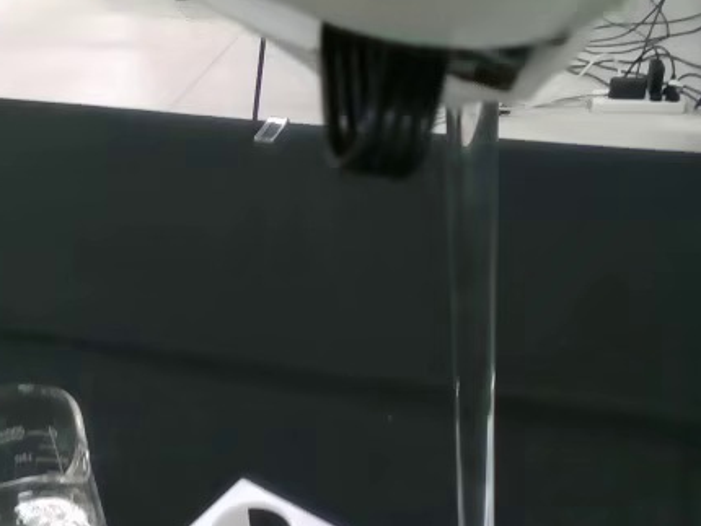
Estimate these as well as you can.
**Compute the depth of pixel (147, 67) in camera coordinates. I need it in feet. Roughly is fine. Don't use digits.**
Ten feet.

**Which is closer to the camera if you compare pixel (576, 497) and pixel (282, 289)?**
Pixel (576, 497).

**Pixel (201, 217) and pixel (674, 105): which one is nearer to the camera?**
Pixel (201, 217).

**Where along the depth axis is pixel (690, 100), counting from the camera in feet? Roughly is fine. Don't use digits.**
Nine feet.

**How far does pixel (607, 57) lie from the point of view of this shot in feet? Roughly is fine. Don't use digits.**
Ten feet.

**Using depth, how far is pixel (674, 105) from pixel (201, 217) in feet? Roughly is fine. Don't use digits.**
Seven feet.

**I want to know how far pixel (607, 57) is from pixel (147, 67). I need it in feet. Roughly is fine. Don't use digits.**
Four feet.

